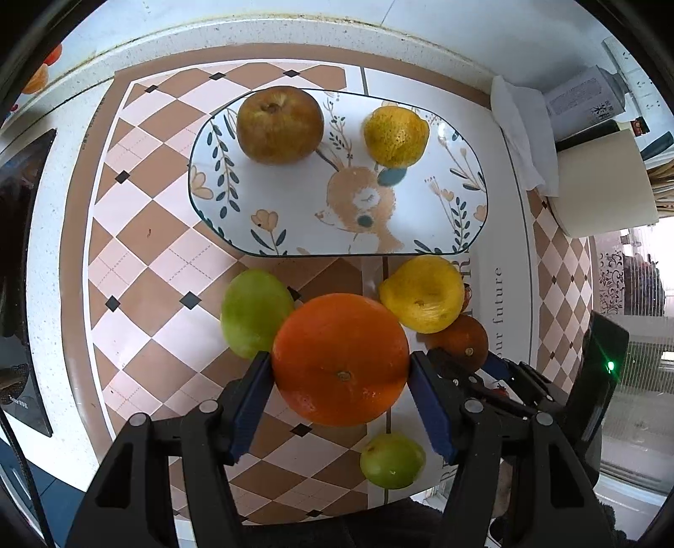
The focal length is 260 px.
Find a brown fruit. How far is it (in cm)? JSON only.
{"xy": [279, 122], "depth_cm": 14.5}
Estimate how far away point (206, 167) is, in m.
0.170
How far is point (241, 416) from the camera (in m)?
0.073
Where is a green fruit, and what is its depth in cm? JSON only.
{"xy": [256, 303], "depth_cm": 15.3}
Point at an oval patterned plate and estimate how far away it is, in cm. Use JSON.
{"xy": [333, 202], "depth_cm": 20.8}
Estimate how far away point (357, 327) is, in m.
0.104
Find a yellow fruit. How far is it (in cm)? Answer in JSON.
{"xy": [424, 294], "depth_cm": 17.5}
